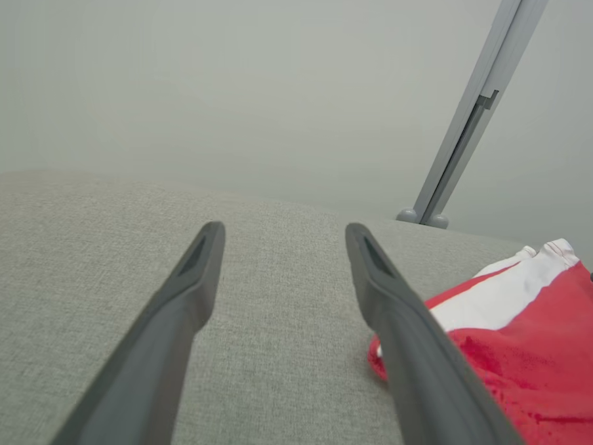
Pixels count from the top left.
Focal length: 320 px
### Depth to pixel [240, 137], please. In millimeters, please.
Around 622 mm

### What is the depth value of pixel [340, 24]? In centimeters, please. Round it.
Around 51 cm

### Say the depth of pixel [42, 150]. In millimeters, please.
Around 660 mm

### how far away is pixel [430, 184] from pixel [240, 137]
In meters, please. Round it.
Around 0.40 m

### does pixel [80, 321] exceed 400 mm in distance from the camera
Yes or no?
No

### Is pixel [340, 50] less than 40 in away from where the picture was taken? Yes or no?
Yes

